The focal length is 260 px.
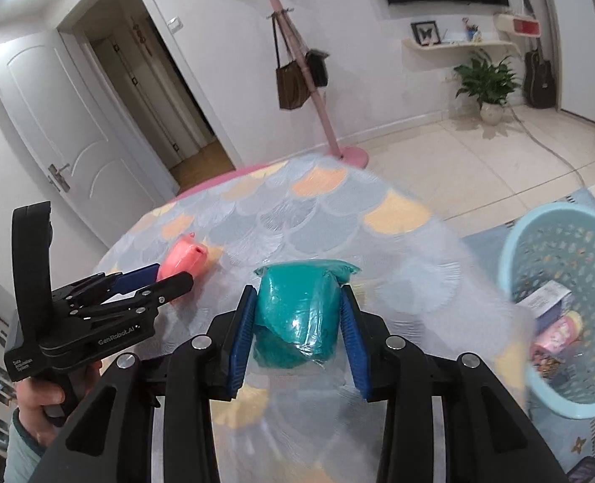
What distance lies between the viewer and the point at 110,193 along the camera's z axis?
4.531 feet

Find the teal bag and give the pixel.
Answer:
[299,315]

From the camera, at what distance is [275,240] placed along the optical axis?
0.753ft

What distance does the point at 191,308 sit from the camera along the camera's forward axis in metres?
0.22

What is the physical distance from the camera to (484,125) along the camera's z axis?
52.30 inches

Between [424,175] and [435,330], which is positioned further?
[424,175]

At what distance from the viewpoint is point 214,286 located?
0.22 meters

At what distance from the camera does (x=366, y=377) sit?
6.8 centimetres

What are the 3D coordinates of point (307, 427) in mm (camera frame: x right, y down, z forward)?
(6, 109, 123)

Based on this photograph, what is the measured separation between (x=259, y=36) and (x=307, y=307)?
1616mm

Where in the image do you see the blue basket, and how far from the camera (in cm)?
(509,253), 20.8 cm

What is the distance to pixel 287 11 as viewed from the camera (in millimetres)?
914

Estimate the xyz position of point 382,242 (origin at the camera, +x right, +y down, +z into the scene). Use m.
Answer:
(0.062, 0.001, 0.183)

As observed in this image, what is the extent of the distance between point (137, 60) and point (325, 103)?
2.41m

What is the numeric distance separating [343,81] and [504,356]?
1.67m

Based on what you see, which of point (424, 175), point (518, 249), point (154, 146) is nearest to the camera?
point (518, 249)

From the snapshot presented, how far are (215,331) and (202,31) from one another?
1.71 meters

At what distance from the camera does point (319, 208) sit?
232 mm
